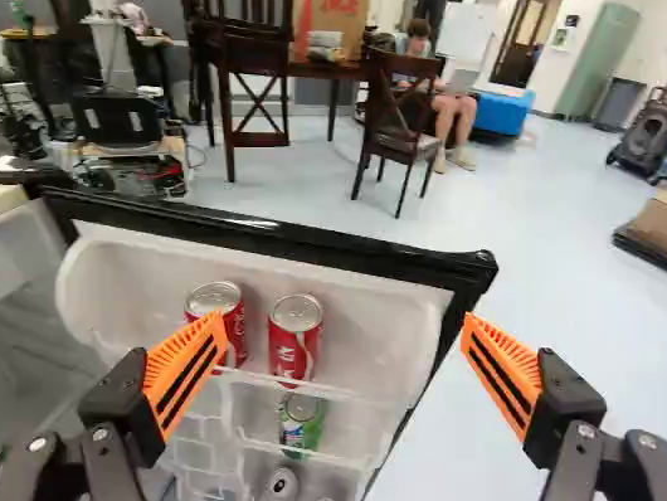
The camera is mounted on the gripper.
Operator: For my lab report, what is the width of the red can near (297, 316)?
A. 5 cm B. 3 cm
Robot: A
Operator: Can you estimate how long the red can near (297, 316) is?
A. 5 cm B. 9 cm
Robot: B
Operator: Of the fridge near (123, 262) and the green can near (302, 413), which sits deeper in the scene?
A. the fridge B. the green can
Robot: B
